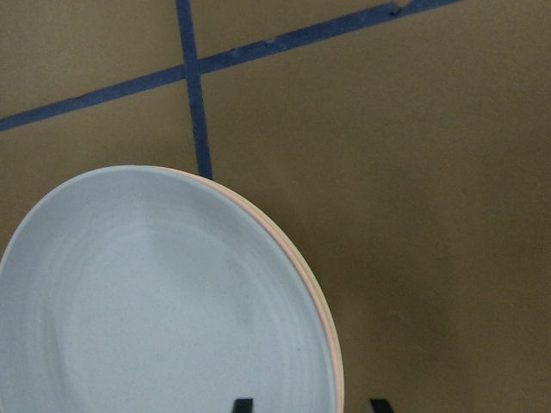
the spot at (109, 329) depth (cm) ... 25.9
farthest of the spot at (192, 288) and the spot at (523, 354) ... spot at (192, 288)
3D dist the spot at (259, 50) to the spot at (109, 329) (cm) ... 20.1
